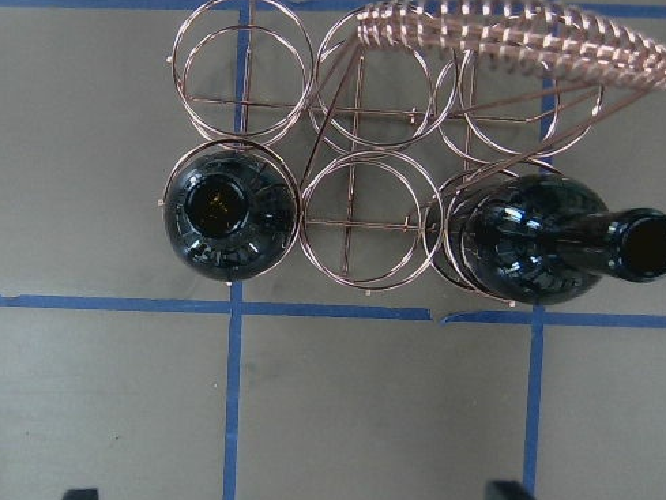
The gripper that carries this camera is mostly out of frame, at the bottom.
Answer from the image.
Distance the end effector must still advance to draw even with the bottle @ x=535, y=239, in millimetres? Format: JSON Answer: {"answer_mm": 160}
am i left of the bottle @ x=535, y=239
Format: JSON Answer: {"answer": true}
